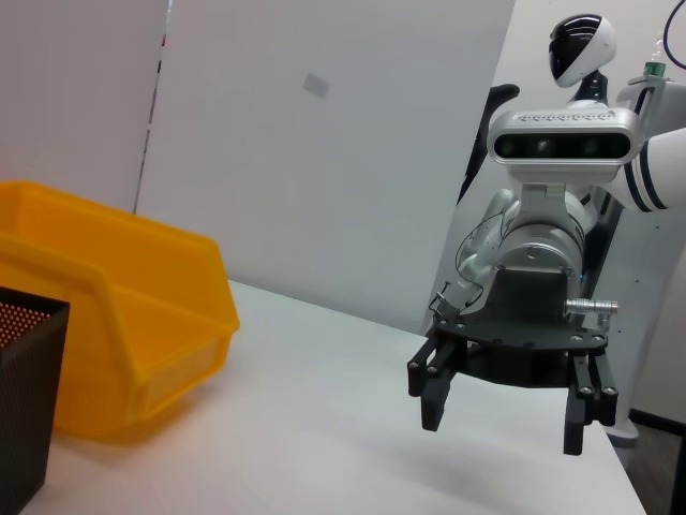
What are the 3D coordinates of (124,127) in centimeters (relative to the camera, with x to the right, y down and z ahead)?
(-25.4, -16.0, 79.2)

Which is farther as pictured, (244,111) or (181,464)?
(244,111)

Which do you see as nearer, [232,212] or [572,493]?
[572,493]

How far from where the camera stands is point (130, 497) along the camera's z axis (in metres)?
0.38

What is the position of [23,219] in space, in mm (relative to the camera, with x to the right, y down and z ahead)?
(-260, -34, 549)

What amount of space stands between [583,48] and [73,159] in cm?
174.9

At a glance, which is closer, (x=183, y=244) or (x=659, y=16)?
(x=183, y=244)

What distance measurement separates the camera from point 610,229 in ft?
6.72

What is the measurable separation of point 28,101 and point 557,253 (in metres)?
0.48

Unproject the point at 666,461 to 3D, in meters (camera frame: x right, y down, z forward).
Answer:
(1.336, 0.817, 2.668)

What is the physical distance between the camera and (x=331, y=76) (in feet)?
2.64

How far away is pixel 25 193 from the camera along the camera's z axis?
1.798ft

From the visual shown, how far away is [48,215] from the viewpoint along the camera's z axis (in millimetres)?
545

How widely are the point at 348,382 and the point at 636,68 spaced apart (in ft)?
7.90

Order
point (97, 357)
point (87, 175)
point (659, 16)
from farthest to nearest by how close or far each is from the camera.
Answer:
1. point (659, 16)
2. point (87, 175)
3. point (97, 357)

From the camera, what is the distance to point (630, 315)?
205.3 centimetres

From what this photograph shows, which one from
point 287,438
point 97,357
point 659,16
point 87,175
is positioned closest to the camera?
point 97,357

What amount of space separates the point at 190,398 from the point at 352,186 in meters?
0.40

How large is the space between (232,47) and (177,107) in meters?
0.10

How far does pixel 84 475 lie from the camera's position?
38.8 centimetres

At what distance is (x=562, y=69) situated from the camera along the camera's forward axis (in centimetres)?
206.2

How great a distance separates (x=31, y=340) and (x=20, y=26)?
1.253 ft

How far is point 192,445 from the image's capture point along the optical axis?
0.45 m
